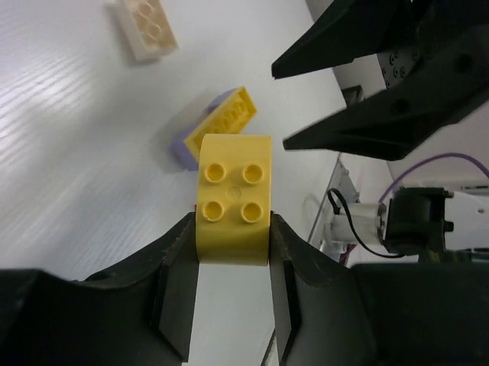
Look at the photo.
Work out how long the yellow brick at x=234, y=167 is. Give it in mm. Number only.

58

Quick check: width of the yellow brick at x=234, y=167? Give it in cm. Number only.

3.1

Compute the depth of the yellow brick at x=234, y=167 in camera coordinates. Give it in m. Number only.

0.131

